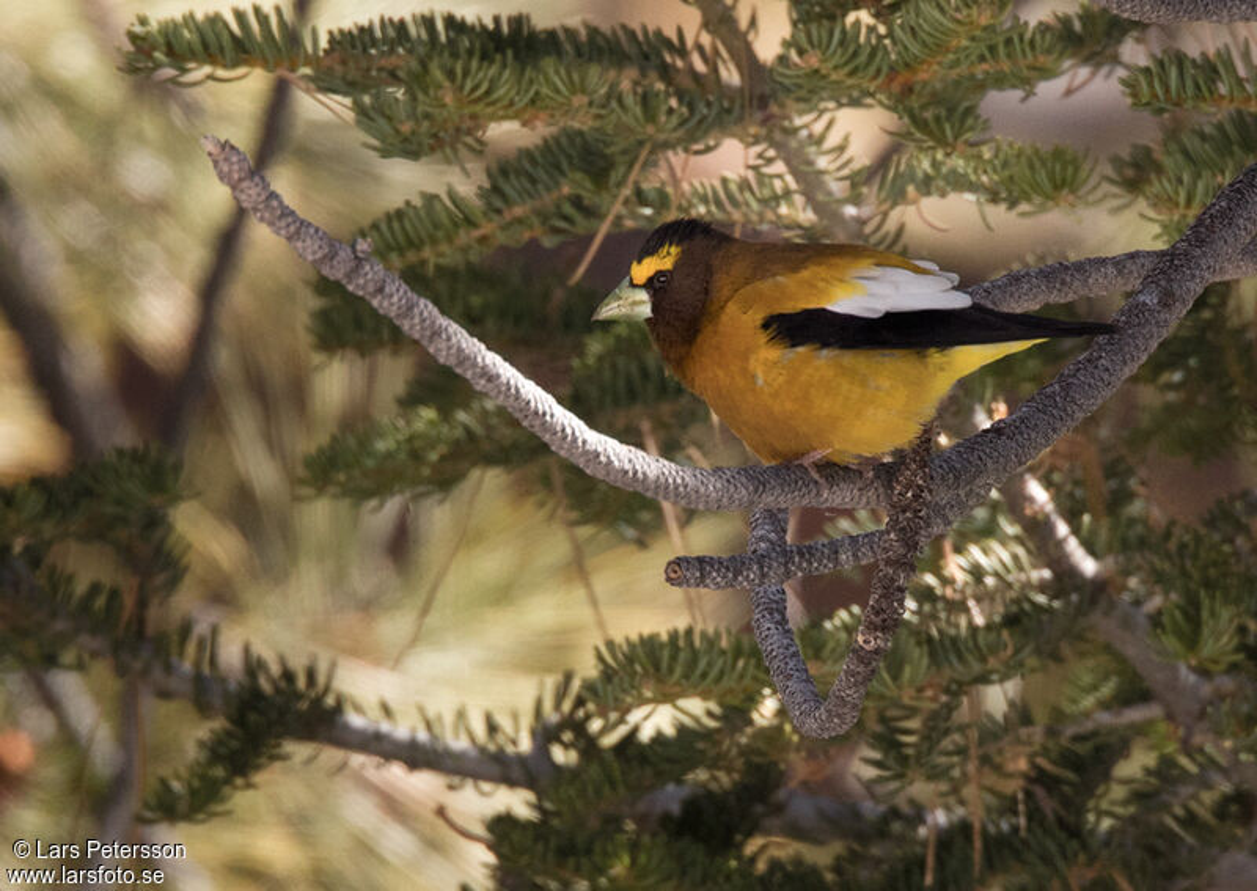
need width of the evening grosbeak at <816, 338>
(Unit: cm) Digits only. -> 7.0
Please estimate the real-world length of the evening grosbeak at <816, 338>, taking its longest visible dimension. (Unit: cm) Digits only. -> 16.5
Quick one: depth of the evening grosbeak at <816, 338>? (Unit: cm) Digits only. -> 66.9
